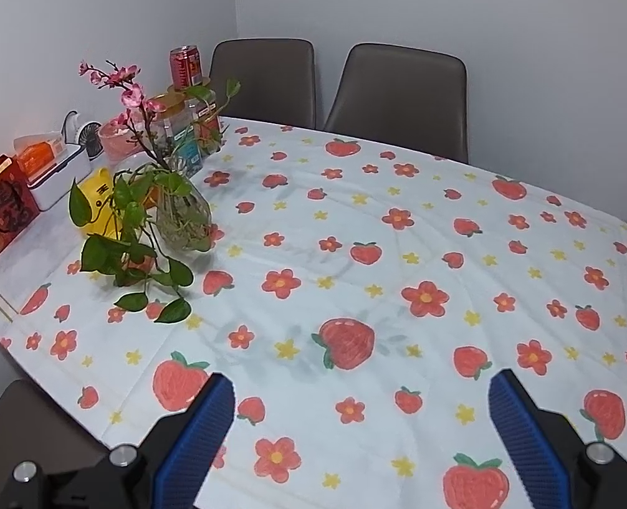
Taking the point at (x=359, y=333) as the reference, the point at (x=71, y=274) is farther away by 102 mm.
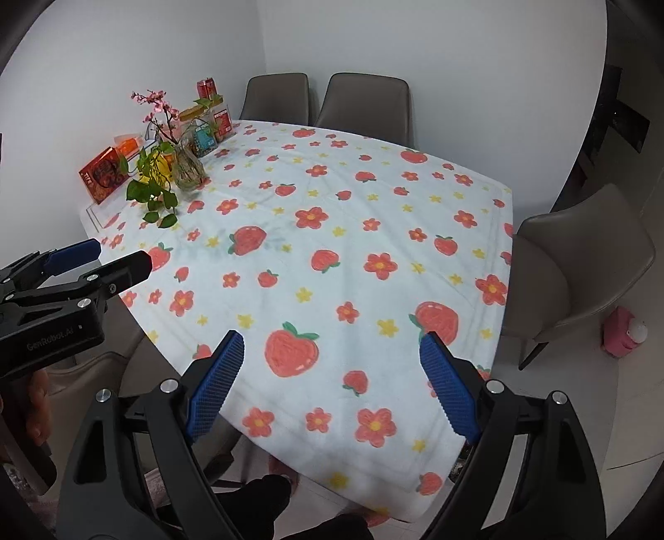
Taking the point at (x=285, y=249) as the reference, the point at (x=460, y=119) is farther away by 455 mm.
